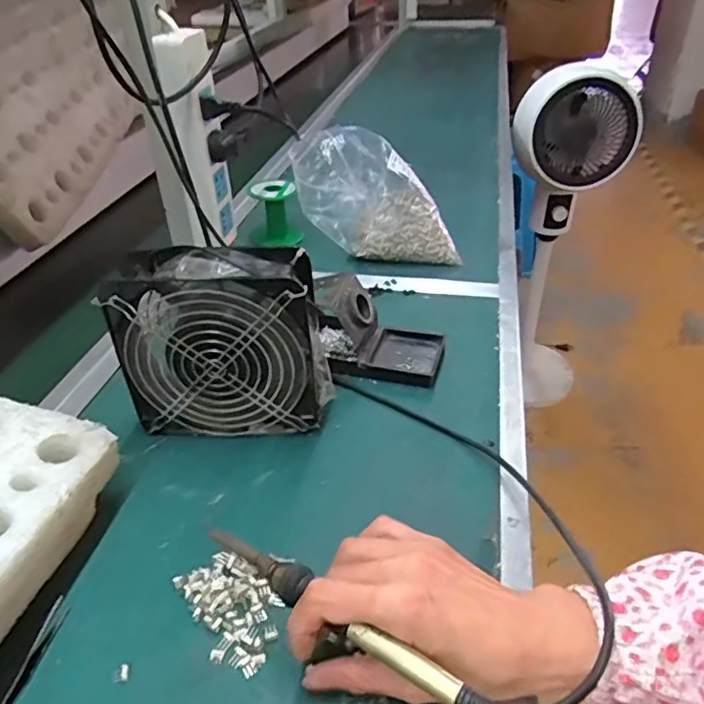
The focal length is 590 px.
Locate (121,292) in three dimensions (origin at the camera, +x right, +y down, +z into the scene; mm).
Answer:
(-165, -42, 420)

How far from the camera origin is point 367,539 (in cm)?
34.1

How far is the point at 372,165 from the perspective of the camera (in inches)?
27.80

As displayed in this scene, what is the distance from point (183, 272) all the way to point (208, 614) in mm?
225

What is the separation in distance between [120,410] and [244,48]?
1579 mm

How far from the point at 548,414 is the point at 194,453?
1158 mm

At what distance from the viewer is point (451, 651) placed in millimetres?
287

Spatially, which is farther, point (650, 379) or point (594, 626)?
point (650, 379)

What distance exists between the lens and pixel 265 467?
470mm

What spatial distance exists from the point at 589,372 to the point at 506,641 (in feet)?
5.267

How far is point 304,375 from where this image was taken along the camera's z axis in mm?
456

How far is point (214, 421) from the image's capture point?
0.486 meters

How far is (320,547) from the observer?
0.426m

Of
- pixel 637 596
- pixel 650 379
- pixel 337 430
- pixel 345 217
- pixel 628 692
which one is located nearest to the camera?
pixel 628 692

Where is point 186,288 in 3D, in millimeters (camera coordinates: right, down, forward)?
(-117, -45, 418)

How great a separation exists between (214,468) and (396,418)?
0.514 feet

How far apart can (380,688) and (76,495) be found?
0.718 feet

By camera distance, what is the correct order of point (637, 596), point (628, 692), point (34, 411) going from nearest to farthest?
point (628, 692) → point (637, 596) → point (34, 411)

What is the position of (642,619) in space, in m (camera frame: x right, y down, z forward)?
(0.149, 0.137, 0.301)

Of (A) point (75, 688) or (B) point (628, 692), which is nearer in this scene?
(B) point (628, 692)

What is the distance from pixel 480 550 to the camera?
40.1 cm

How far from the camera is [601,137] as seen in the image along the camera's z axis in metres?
1.231

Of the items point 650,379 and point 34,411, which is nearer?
point 34,411
